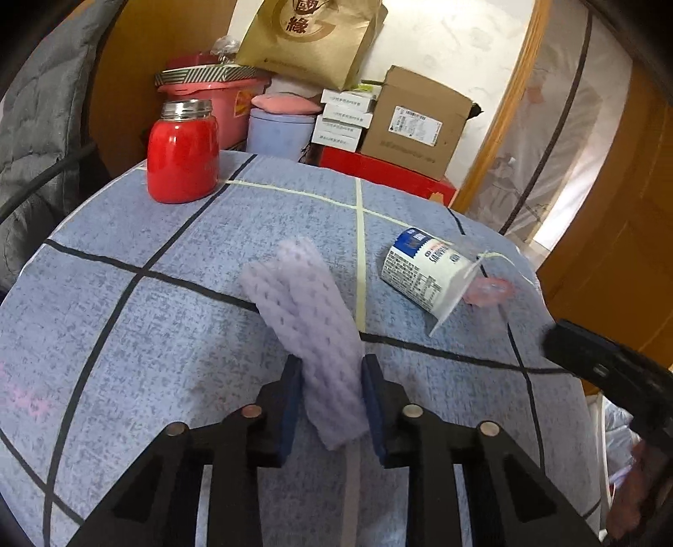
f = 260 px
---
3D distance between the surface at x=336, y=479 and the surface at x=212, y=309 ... 117 mm
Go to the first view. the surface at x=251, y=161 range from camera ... 307 mm
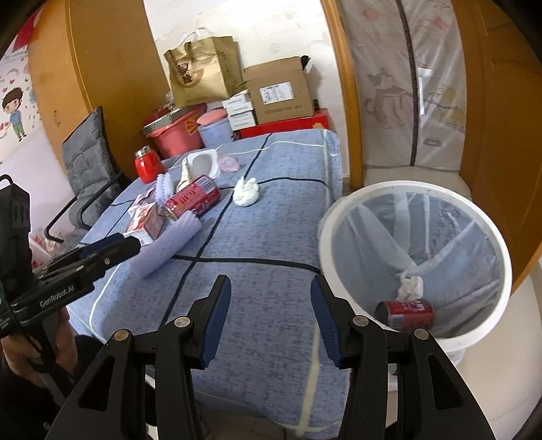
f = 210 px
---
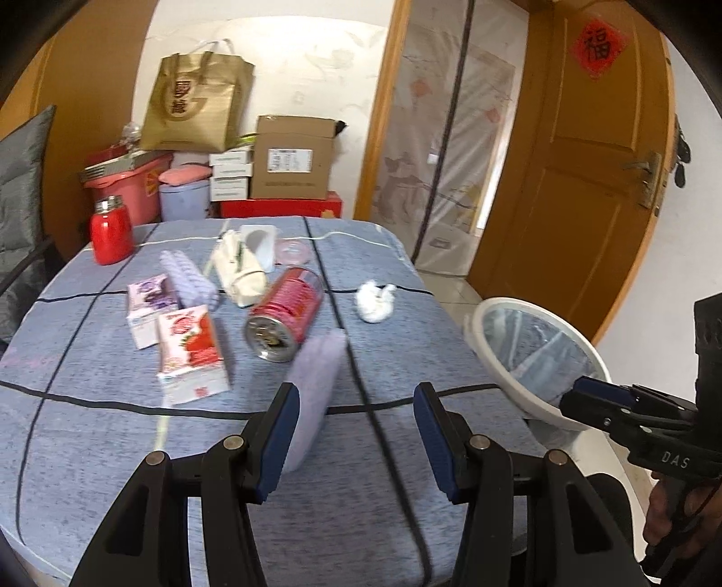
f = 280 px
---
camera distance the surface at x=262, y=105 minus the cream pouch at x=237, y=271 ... 446 mm
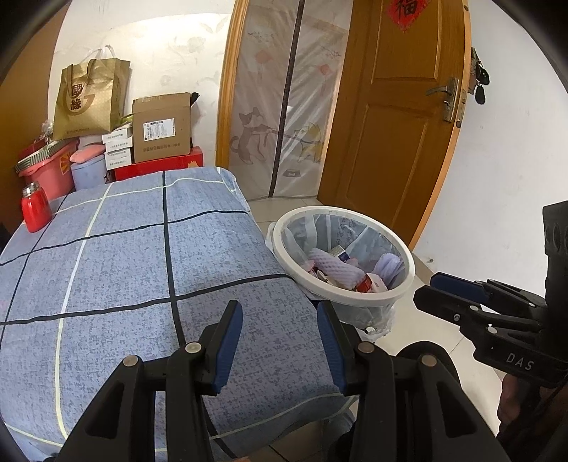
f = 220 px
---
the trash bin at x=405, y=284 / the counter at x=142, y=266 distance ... 359 mm
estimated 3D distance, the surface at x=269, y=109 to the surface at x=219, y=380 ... 1445 mm
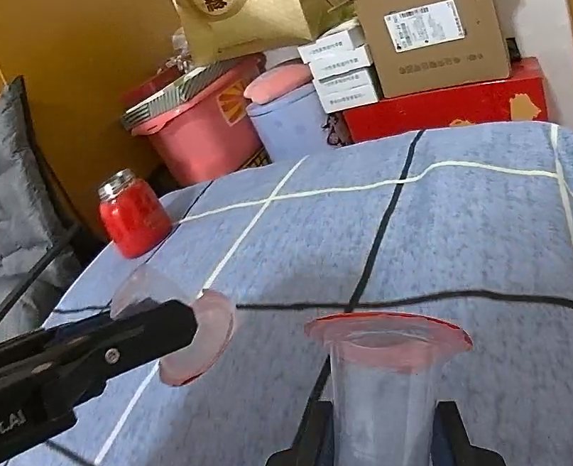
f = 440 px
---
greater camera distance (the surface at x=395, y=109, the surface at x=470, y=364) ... the surface at x=395, y=109
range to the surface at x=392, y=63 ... 757 mm
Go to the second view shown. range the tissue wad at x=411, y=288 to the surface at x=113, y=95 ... 1253 mm
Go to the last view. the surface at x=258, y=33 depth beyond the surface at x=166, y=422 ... 529 mm
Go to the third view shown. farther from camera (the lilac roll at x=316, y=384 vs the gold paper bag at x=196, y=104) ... the gold paper bag
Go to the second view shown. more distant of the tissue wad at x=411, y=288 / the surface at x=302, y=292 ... the tissue wad at x=411, y=288
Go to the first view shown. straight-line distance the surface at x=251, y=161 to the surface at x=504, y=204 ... 1233 mm
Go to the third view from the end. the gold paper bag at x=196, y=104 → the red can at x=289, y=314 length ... 745 mm
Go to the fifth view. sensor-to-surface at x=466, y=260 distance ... 265 mm
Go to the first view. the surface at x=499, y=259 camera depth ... 298 mm
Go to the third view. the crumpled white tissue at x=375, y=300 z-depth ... 282 mm
